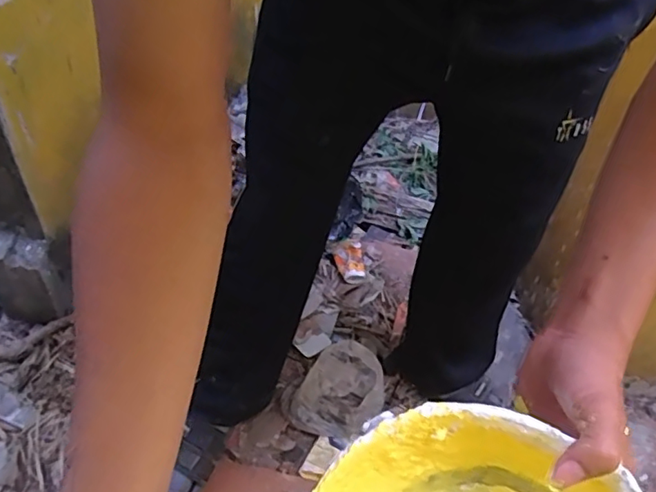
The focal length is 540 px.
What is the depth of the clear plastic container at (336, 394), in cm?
93.4
